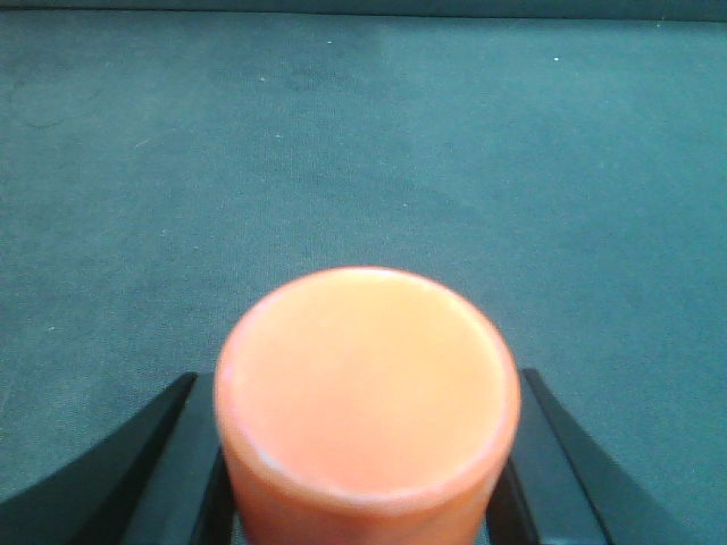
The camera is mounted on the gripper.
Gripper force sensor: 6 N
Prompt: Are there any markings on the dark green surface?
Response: Yes, it is dotted with small pale specks and has a few faint marks.

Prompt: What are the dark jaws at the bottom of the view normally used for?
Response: Gripping and holding objects

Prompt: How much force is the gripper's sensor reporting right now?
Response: 6 N

Prompt: Find which of point (118, 127) and the orange cylinder at (366, 387) lies farther from the camera. Use a full sentence.
Response: Checking point (118, 127) against the orange cylinder at (366, 387), the farther from the camera turns out to be point (118, 127).

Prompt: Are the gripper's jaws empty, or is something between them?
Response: Something is between them: a rounded orange object.

Prompt: How far is the orange cylinder at (366, 387) located from point (558, 504) (mm)? Use a full sentence.
Response: The orange cylinder at (366, 387) and point (558, 504) sit about 30 millimetres from each other.

